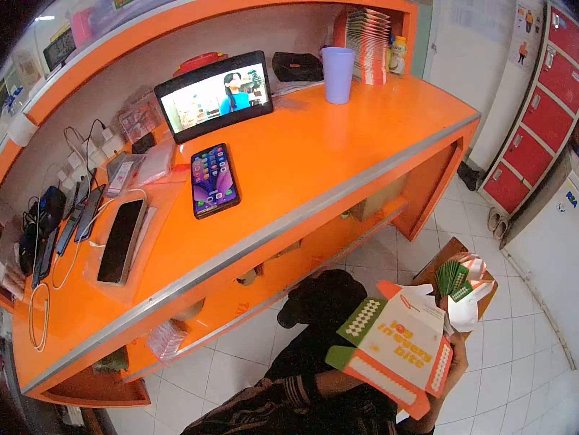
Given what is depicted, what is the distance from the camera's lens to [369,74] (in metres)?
0.567

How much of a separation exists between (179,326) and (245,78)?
38.91 inches

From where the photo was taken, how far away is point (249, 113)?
0.483 m

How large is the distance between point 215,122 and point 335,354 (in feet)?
1.689

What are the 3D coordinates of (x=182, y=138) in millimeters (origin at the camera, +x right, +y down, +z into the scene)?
(-263, -192, 473)

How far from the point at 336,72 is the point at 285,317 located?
84.3 centimetres

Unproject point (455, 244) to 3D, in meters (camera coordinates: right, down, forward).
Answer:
(0.623, 0.097, 0.663)

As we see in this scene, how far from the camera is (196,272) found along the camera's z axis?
278 millimetres

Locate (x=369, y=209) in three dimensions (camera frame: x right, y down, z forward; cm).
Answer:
(39.4, -4.4, 105.6)

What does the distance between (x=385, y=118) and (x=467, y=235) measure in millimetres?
969

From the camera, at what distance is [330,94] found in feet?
1.573

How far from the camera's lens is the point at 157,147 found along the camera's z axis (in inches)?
18.32

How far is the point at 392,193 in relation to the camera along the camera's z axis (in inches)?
40.43

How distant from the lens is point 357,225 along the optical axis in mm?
1090

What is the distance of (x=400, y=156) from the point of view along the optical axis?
1.210 feet

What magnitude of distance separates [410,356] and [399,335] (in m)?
0.036

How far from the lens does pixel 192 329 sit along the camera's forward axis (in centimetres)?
88.3

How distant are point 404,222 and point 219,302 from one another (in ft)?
3.400
